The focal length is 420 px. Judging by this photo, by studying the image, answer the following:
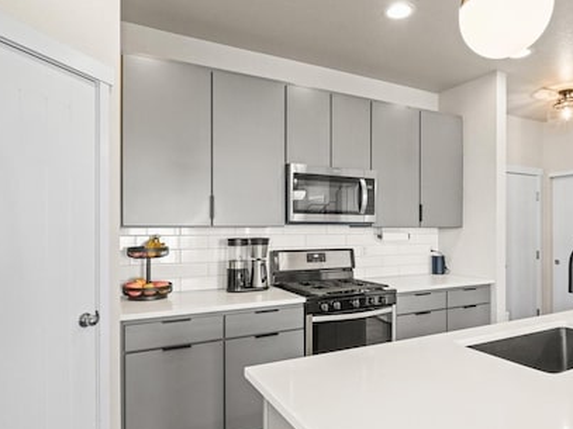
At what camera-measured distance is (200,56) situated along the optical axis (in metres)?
3.14

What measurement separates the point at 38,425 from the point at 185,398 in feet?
2.61

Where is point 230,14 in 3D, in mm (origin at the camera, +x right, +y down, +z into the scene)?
(-349, -1274, 2769)

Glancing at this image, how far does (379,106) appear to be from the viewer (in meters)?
3.45

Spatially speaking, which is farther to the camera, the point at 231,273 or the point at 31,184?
the point at 231,273

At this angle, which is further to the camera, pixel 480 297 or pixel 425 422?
pixel 480 297

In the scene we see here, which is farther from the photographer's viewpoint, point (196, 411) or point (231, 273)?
point (231, 273)

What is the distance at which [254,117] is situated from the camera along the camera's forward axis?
9.68 ft

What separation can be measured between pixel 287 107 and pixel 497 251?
2.16 meters

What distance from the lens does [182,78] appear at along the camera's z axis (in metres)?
2.72

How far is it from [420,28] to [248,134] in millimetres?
1387

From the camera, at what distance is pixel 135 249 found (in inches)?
104

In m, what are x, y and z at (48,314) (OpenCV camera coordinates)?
(-0.96, 0.41, 1.77)

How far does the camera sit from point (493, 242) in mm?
3501

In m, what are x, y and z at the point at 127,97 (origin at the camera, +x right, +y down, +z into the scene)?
(-0.92, -0.68, 2.56)

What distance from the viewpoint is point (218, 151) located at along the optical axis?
9.26 feet

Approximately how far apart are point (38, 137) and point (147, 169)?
2.88ft

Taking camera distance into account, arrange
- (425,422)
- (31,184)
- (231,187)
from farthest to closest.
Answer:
(231,187) → (31,184) → (425,422)

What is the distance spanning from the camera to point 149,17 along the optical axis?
9.31 ft

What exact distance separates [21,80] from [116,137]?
0.51 metres

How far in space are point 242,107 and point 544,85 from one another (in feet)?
9.48

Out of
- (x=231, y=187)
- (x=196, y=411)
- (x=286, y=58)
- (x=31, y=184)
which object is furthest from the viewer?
(x=286, y=58)

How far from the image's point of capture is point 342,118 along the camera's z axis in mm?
3281
